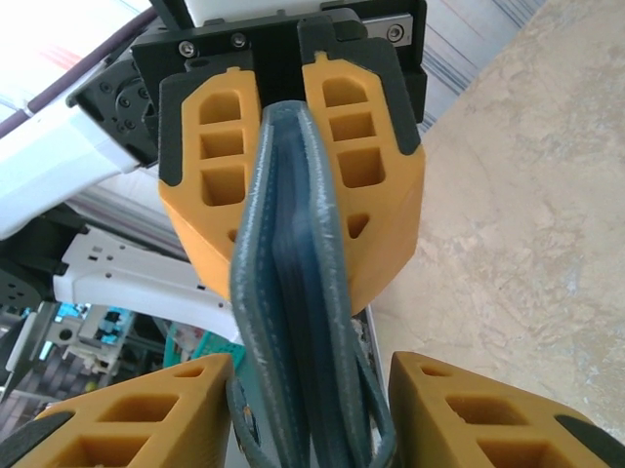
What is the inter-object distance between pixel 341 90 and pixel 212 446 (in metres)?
0.088

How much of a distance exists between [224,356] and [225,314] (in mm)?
311

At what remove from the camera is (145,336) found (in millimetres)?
3446

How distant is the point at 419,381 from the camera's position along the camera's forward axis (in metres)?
0.075

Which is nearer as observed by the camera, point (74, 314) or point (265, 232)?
point (265, 232)

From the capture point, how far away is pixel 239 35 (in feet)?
0.376

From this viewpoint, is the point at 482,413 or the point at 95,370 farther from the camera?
the point at 95,370

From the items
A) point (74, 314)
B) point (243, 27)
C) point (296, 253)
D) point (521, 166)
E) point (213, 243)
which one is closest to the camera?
point (296, 253)

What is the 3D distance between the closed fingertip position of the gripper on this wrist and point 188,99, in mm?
75

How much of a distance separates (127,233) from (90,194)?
9.6cm

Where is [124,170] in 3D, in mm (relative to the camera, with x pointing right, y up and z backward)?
(-120, 40, -247)

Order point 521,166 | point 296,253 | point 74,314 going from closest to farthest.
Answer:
point 296,253, point 521,166, point 74,314

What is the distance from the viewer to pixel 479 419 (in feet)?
0.239

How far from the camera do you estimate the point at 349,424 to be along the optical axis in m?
0.061

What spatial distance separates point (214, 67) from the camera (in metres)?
0.107

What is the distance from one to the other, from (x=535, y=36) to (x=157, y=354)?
3.658 meters

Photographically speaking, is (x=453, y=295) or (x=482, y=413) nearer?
(x=482, y=413)

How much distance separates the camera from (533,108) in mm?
408

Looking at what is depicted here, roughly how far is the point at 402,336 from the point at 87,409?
402mm

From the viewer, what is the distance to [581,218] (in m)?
0.311

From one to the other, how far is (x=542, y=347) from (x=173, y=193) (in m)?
0.311

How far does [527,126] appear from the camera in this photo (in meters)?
0.404

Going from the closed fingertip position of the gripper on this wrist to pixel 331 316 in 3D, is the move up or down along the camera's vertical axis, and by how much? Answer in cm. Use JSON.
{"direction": "up", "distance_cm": 2.2}

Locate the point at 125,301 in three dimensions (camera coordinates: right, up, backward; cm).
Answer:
(-18.2, -6.9, -37.6)

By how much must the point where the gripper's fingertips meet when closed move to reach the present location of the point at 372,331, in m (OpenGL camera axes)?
(0.077, -0.091, -0.385)

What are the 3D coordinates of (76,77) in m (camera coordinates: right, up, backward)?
(-0.146, 0.096, -0.237)

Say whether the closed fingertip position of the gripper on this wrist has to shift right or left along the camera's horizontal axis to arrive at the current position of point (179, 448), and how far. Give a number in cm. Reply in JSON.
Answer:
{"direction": "left", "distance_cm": 2.1}
